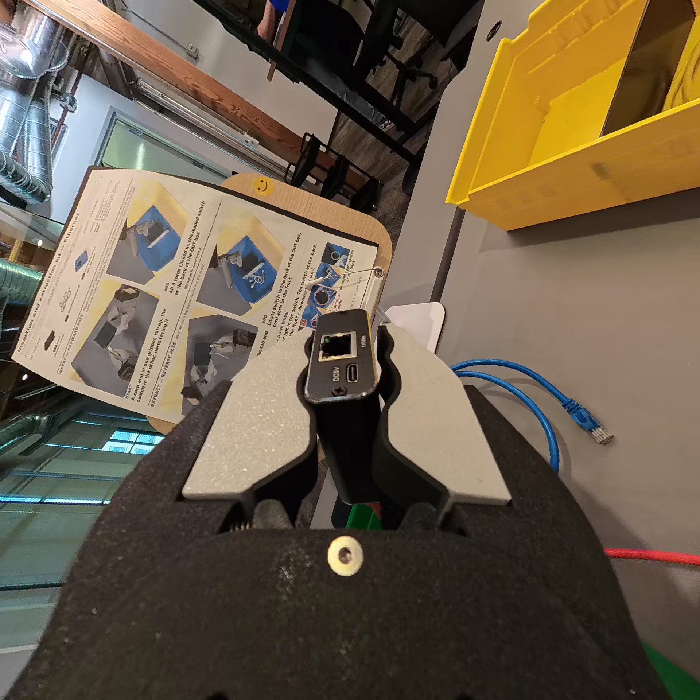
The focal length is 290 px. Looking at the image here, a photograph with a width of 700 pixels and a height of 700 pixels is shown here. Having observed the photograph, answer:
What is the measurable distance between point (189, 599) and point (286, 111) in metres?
5.806

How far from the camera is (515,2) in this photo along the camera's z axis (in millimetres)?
580

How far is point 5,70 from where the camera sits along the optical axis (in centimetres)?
200.6

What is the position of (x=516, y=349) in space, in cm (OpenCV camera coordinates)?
(19.0, 0.0, 33.4)

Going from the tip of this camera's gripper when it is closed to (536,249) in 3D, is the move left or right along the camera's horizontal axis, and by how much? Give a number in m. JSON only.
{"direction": "right", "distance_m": 0.224}

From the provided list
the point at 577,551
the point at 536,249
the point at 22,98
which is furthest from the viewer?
the point at 22,98

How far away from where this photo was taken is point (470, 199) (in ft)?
1.100

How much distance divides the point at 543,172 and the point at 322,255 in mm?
242

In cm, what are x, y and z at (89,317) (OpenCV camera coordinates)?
(-31.6, -4.0, 35.6)

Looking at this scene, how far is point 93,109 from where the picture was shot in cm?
297.8

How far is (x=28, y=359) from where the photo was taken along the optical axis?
1.240ft

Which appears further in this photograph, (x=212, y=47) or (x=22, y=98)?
(x=212, y=47)

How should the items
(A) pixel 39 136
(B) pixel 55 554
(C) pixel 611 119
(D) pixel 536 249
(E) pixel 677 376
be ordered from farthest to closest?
(B) pixel 55 554
(A) pixel 39 136
(D) pixel 536 249
(C) pixel 611 119
(E) pixel 677 376

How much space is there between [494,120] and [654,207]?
0.209 metres

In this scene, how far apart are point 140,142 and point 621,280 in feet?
15.253

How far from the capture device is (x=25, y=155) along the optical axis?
2417 millimetres

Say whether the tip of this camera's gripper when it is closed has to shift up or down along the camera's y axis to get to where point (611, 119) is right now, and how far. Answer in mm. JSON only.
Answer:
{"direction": "up", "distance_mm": 183}

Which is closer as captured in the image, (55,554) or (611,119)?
(611,119)

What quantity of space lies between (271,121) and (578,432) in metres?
3.178

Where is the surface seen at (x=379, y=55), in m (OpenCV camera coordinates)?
(0.224, -2.215, 2.213)

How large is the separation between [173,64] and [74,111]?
1.594 meters

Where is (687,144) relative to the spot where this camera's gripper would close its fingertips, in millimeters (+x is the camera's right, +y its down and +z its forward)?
(236, -135, 61)

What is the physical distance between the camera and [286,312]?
1.210ft

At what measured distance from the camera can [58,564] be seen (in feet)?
10.296

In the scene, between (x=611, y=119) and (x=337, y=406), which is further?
(x=611, y=119)

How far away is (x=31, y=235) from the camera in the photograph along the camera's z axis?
2617 mm

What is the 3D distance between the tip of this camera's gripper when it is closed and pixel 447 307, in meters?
0.343
